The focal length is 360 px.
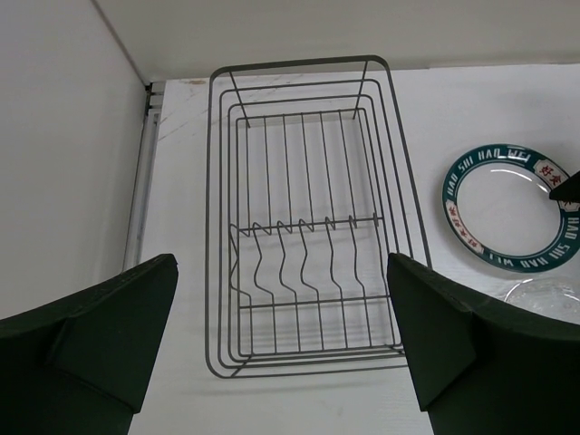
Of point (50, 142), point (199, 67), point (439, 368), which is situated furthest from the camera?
point (199, 67)

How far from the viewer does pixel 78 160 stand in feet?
1.50

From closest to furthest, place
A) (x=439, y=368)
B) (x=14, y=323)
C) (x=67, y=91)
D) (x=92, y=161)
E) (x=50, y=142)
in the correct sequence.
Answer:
(x=14, y=323) < (x=439, y=368) < (x=50, y=142) < (x=67, y=91) < (x=92, y=161)

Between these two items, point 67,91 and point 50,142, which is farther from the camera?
point 67,91

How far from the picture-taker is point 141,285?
0.12 m

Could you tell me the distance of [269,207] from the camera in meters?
0.53

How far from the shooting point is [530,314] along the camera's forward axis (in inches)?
3.24

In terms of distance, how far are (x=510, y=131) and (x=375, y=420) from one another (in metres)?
0.48

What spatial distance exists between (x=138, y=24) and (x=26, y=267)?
15.38 inches

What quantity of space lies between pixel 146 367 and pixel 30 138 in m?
0.37

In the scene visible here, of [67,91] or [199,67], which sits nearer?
[67,91]

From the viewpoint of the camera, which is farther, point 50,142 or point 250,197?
point 250,197

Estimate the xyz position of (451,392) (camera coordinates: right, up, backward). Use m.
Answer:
(0.041, -0.044, -0.090)

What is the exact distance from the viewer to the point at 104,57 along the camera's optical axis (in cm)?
52.1

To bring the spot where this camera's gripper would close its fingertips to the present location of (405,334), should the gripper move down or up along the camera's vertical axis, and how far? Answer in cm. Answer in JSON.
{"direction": "down", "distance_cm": 2.4}

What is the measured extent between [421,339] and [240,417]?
0.40m

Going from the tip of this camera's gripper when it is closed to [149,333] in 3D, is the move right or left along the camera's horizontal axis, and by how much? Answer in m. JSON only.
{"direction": "left", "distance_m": 0.045}

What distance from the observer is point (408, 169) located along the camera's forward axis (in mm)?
548

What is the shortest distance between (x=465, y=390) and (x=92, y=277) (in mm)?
507

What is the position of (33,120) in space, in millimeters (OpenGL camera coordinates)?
(-281, 112, -382)

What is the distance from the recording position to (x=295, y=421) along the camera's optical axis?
1.425 ft

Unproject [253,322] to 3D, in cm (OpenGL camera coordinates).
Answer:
(-5.3, -13.3, -47.5)

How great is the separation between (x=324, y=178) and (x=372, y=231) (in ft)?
0.36

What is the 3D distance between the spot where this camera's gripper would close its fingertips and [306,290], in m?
0.35

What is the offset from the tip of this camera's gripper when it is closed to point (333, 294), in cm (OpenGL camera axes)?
(6.1, -8.3, -33.5)

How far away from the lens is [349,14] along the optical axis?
525 millimetres

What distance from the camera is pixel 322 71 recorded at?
0.62 m
